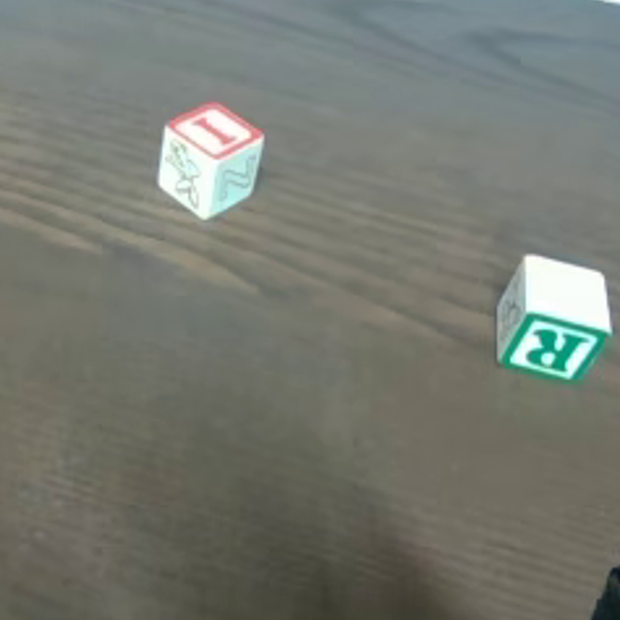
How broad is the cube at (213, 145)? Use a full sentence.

The estimated width of the cube at (213, 145) is 4.3 cm.

